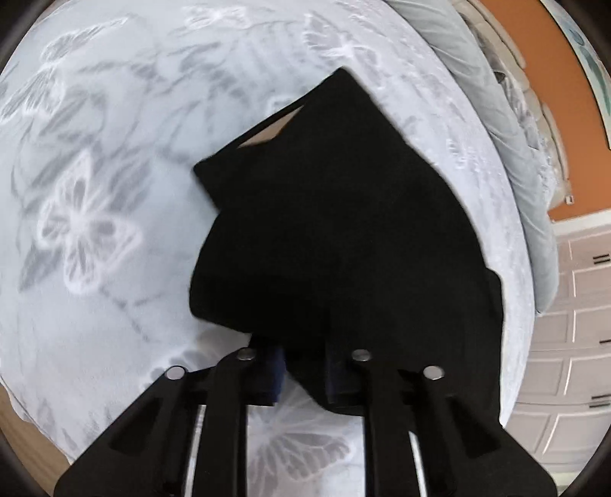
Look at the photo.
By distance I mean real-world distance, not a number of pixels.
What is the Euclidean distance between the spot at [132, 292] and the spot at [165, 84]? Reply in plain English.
About 5.2 inches apart.
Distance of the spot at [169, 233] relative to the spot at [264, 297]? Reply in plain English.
approx 2.3 inches
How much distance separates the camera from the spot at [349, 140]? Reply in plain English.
6.4 inches from the camera.
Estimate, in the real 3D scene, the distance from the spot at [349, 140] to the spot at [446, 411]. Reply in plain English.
That's roughly 6.8 inches.
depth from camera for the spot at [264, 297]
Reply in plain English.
Roughly 4.5 inches from the viewpoint.
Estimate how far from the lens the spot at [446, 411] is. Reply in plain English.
It's about 1.8 inches away.
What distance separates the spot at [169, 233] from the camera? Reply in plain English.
About 4.2 inches from the camera.
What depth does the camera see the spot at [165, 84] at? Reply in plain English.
Somewhere near 4.2 inches.
